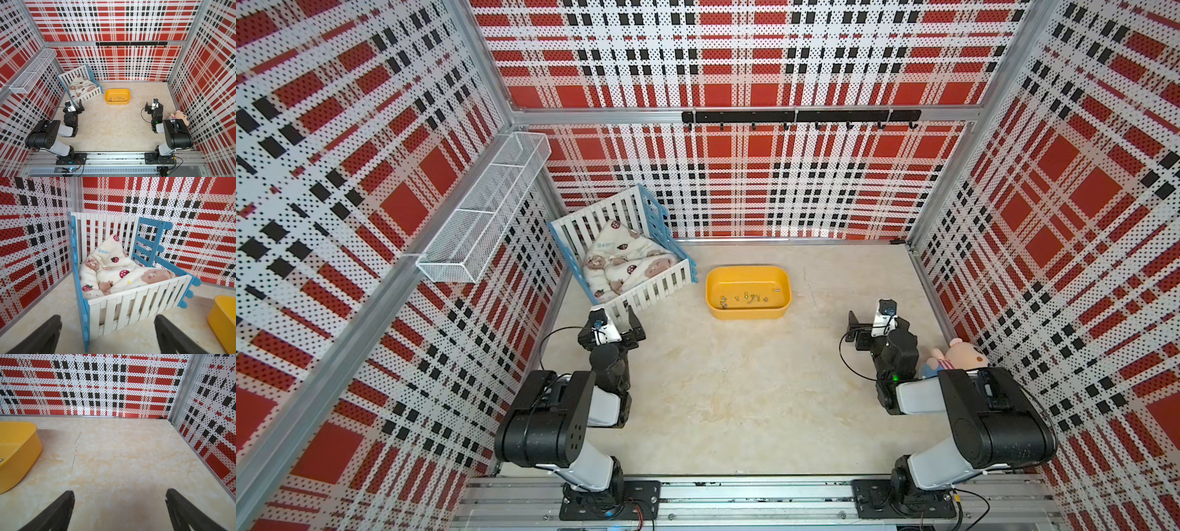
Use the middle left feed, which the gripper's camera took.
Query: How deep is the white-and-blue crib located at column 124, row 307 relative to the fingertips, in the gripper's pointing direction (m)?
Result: about 0.079 m
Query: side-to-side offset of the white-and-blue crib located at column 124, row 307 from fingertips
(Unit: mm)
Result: 37 mm to the right
